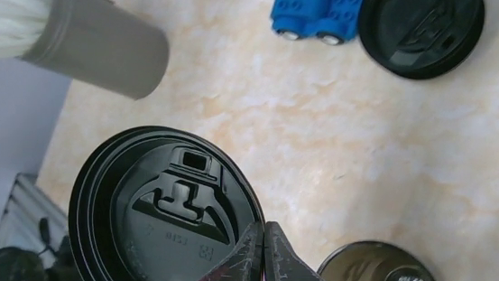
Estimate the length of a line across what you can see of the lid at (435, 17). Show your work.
True size ≈ 9.5 cm
Edge pixels: (358, 17), (484, 17)
Size in the image = 484 - 358 = 126 px
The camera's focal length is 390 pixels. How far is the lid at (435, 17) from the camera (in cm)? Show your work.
Distance = focal length * true size / size in the image = 390 * 9.5 / 126 = 29.4 cm
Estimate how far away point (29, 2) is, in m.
0.390
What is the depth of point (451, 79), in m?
0.327
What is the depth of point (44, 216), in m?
0.637
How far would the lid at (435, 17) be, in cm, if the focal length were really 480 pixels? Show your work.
Distance = focal length * true size / size in the image = 480 * 9.5 / 126 = 36.2 cm
